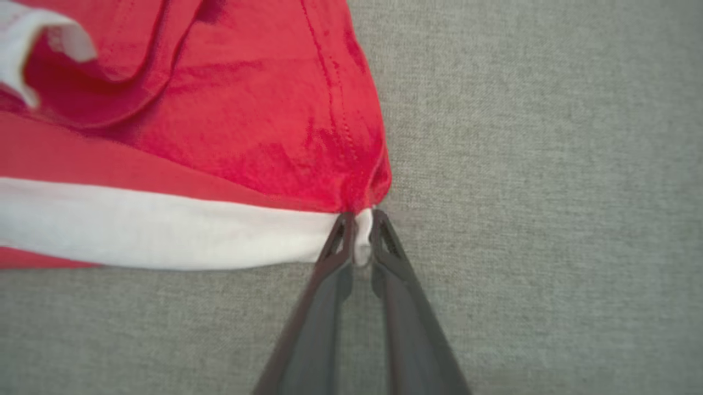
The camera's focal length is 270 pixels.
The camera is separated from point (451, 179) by ten centimetres.
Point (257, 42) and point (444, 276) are twelve centimetres apart.
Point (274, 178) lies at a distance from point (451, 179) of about seven centimetres.
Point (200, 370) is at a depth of nine centimetres.
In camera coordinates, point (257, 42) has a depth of eleven centimetres.
